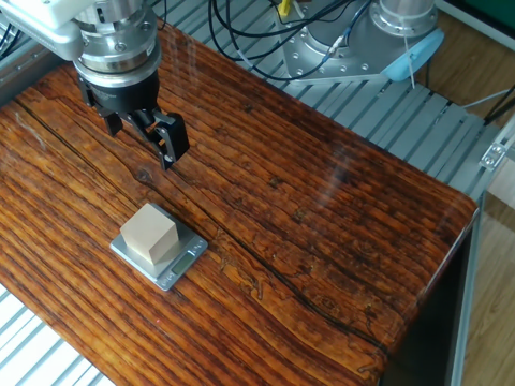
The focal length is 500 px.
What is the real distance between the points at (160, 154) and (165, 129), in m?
0.06
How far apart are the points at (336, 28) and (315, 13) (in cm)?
5.6
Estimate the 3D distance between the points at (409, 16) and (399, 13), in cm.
1.6
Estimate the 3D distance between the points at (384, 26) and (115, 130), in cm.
48.9
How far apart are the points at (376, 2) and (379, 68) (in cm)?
11.6
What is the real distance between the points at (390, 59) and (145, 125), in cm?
51.1
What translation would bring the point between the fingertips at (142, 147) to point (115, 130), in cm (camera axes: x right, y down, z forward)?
-3.7, -2.3, 0.8
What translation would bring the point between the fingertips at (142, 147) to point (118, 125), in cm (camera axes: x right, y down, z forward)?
-3.3, -2.9, 0.9
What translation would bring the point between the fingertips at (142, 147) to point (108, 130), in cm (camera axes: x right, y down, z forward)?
-4.3, -2.2, -0.1
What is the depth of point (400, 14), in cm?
79.9
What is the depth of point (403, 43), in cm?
84.1
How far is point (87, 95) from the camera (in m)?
0.60
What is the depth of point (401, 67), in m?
0.86
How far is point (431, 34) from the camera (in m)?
0.84
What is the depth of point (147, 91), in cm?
52.3
